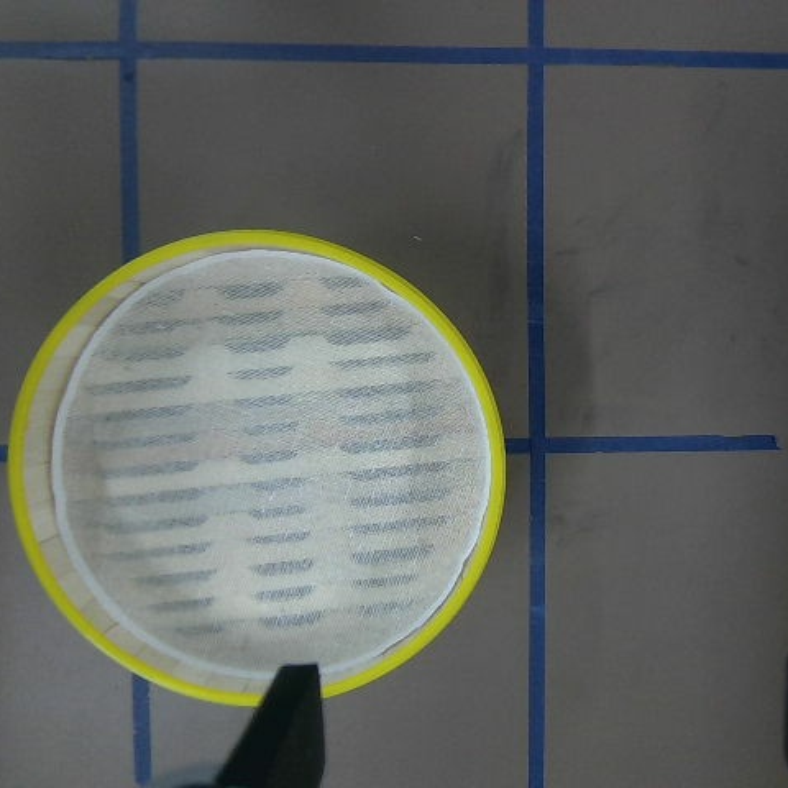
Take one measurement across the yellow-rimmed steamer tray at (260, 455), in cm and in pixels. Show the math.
Real span ≈ 24.3 cm
Edge pixels: (12, 498), (501, 433)
Apparent span = √((501 - 12)² + (498 - 433)²) = 493 px
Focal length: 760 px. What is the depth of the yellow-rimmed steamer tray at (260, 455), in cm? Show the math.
Depth = focal length · real span / apparent span = 760 · 24.3 / 493 = 37.5 cm
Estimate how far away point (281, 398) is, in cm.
40.4
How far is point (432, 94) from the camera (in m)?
0.475
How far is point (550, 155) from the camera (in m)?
0.479
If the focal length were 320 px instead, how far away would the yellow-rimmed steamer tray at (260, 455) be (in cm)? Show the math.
Depth = focal length · real span / apparent span = 320 · 24.3 / 493 = 15.8 cm
